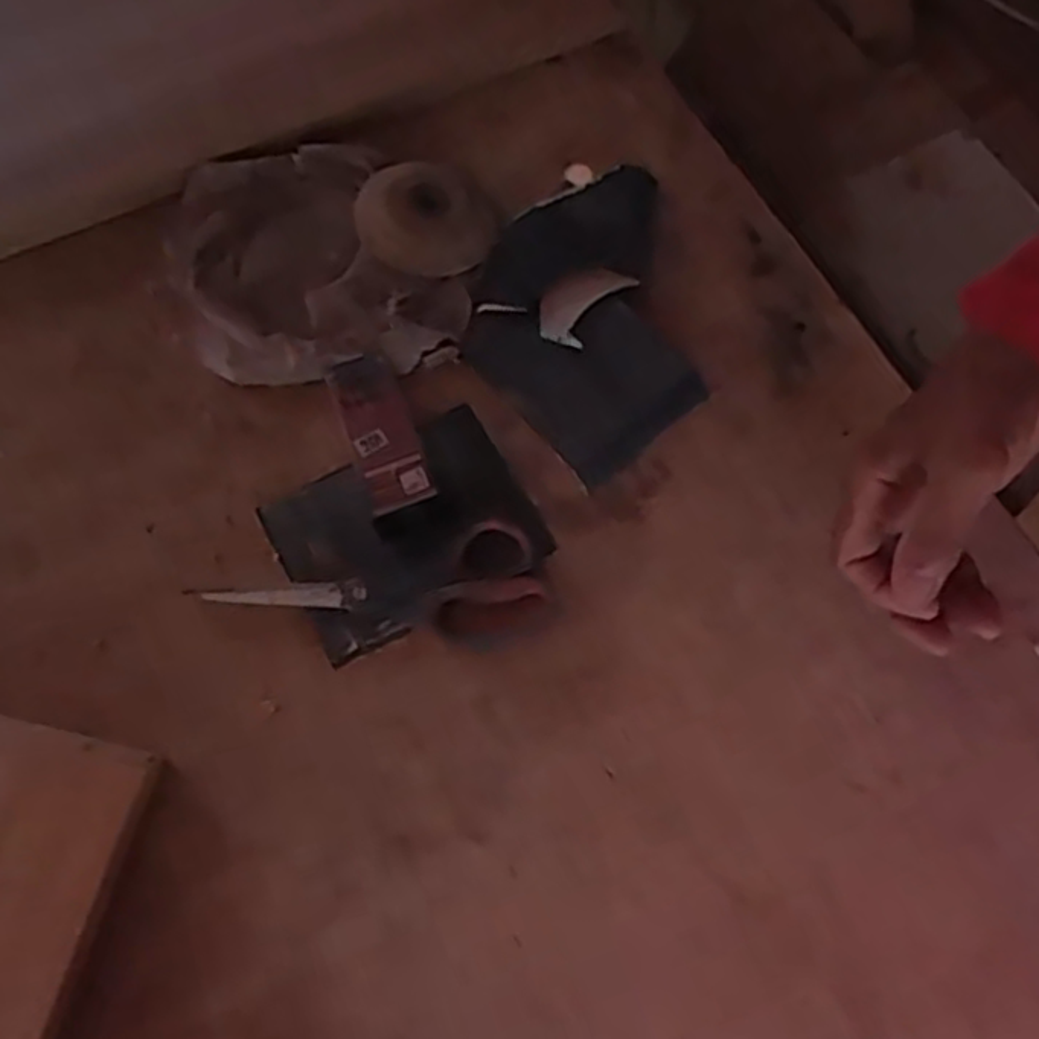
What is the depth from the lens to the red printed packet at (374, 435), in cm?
56.9
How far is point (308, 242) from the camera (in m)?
0.587
